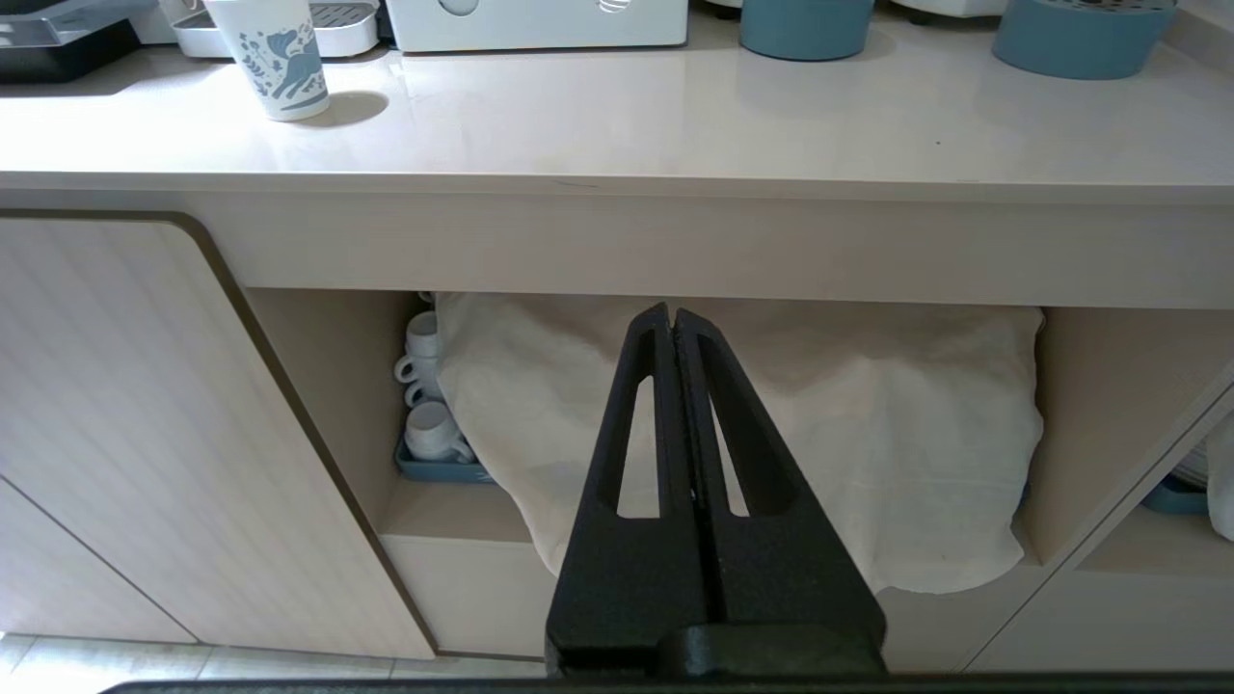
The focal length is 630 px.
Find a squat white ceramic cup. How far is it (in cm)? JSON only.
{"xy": [293, 70], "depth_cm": 49.1}
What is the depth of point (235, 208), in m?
0.478
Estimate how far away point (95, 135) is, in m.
0.508
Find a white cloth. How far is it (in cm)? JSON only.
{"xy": [893, 384], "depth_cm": 69.6}
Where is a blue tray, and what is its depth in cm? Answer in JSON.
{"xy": [465, 473], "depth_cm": 83.6}
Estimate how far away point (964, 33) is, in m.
0.638
